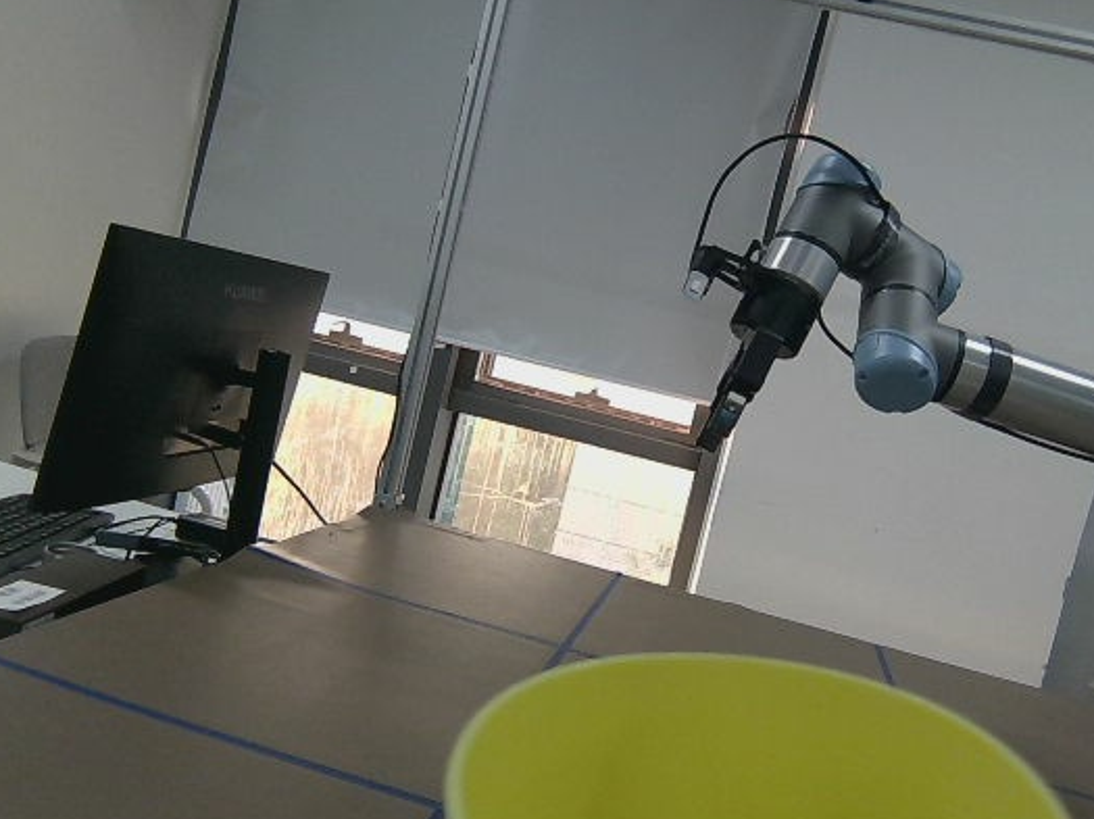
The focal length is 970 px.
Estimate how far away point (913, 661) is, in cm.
122.6
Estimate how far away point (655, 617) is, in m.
1.193
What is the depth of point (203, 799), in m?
0.636
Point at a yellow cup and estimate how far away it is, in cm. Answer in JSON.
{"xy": [657, 776], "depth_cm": 14.9}
